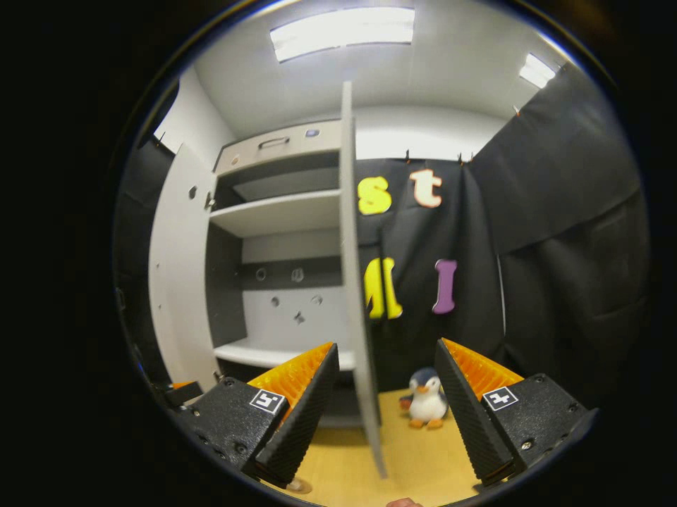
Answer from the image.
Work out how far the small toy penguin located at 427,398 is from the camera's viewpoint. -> Approx. 0.419 m
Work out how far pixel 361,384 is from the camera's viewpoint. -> Approx. 0.404 m
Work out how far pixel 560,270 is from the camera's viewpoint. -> Approx. 0.456 m
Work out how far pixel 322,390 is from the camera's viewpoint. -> Approx. 0.099 m
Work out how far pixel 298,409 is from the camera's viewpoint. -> Approx. 0.067 m
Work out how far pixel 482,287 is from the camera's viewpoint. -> Approx. 0.846 m
